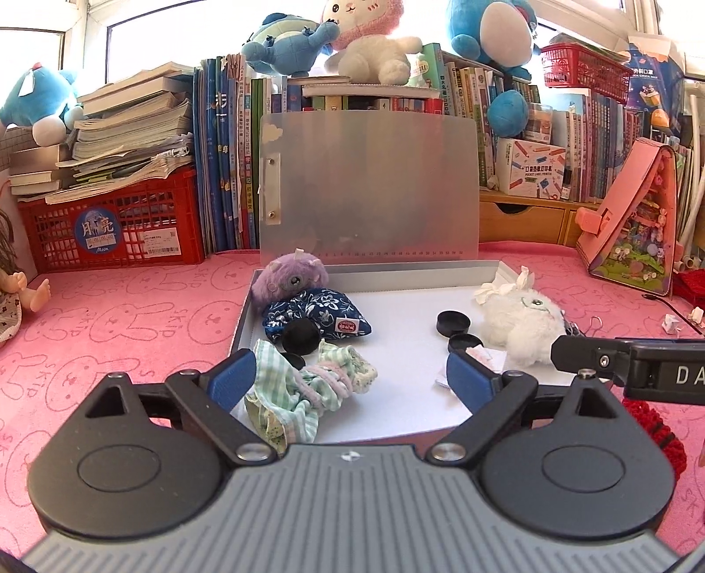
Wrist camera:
Question: Of the two, the spot at pixel (403, 378) and the spot at pixel (254, 218), which one is farther back?
Answer: The spot at pixel (254, 218) is the more distant one.

Question: Of the two, the spot at pixel (257, 198) and the spot at pixel (172, 149), which one is farther back?
Answer: The spot at pixel (257, 198) is the more distant one.

Question: Of the two, the spot at pixel (296, 62) and the spot at pixel (554, 194), which one is farther back?
Answer: The spot at pixel (554, 194) is the more distant one.

Question: the depth at the spot at pixel (358, 99) (inches)?
Answer: Approximately 17.3 inches.

Question: How far do you reckon the spot at pixel (358, 99) is from the spot at pixel (296, 62) (inches)?
Answer: Close to 4.4 inches.

Question: Distance between the spot at pixel (172, 149) and the spot at pixel (257, 198) please
Report lengths in inches.
Answer: Somewhere around 5.6 inches.

Question: Estimate the true distance between the spot at pixel (403, 378) and the spot at pixel (254, 218). Report lengths in inches.
Answer: 12.6 inches or so.

